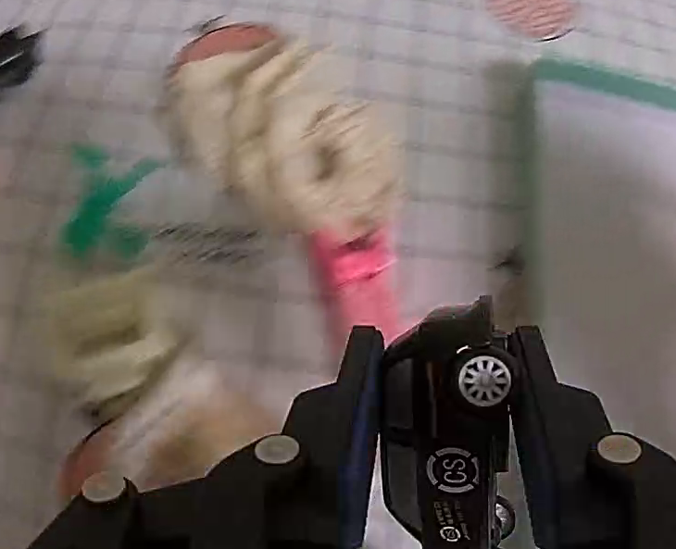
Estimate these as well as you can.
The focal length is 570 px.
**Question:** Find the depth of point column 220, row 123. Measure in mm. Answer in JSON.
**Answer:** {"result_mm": 269}

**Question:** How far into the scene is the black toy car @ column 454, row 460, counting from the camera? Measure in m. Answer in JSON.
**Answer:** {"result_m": 0.100}

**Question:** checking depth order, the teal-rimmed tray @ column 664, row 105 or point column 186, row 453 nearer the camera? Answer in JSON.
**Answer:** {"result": "point column 186, row 453"}

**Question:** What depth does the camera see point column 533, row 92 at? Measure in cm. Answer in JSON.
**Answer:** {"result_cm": 28.9}

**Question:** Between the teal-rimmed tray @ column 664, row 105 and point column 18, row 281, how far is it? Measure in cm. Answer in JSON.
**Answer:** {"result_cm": 37.0}

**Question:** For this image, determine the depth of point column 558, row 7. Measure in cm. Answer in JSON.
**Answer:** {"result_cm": 32.8}

